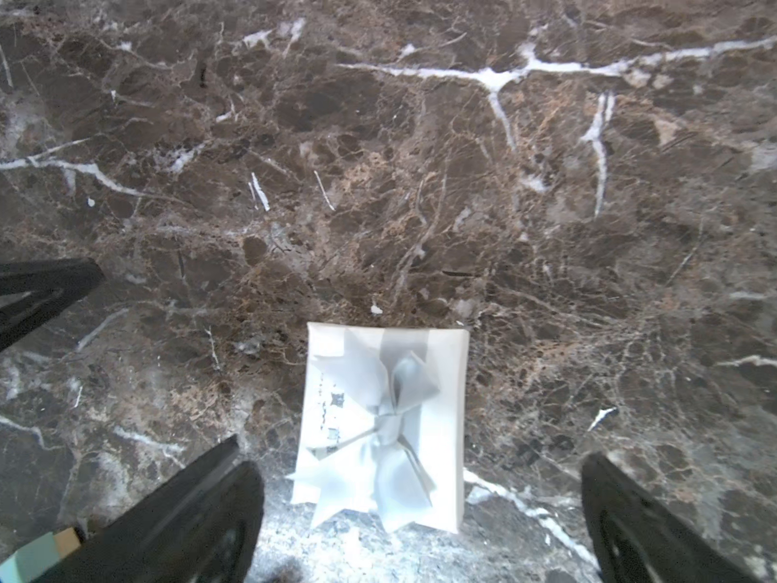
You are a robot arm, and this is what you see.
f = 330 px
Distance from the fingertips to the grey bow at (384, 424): 5.6 centimeters.
